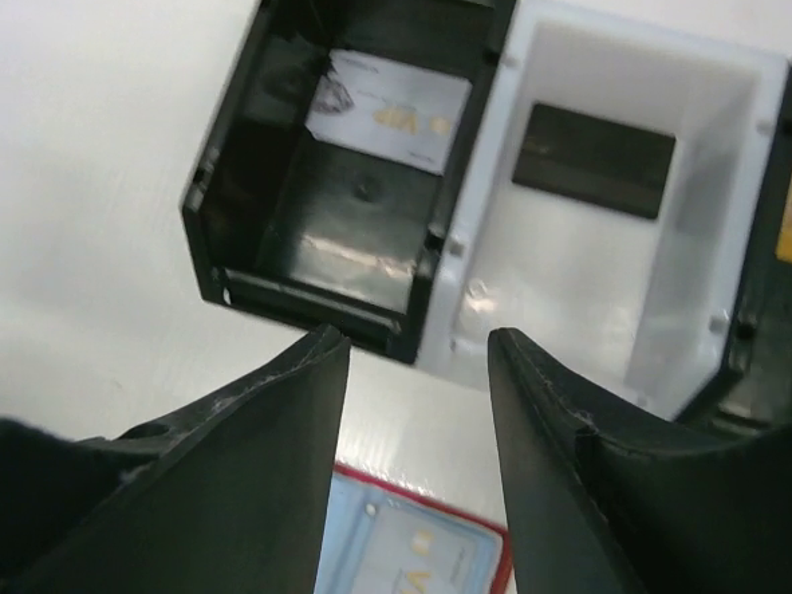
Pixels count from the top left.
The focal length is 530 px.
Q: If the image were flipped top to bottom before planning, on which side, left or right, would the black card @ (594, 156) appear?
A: Right
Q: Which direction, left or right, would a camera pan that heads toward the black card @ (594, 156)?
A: Right
